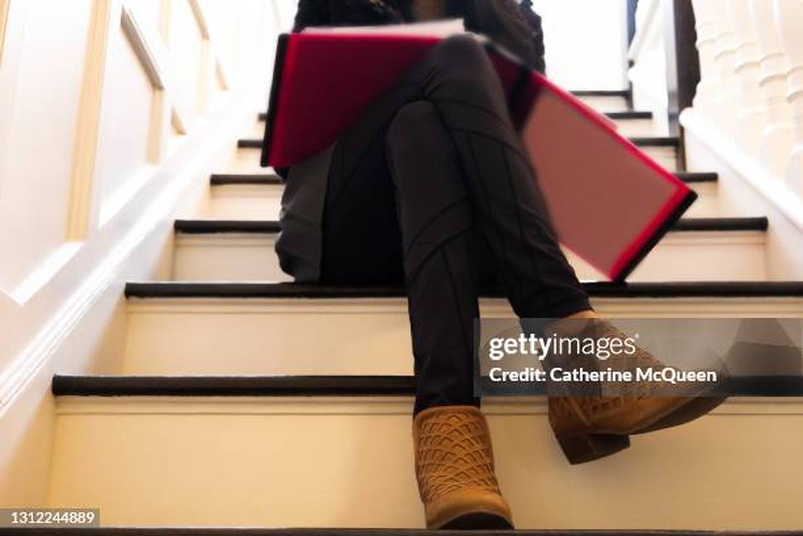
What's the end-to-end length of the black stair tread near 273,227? close to 100 cm
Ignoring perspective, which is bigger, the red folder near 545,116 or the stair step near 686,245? The stair step, in real size.
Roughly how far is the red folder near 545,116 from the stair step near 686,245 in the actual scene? My estimate is 46 cm.
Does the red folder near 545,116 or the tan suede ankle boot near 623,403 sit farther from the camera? The red folder.
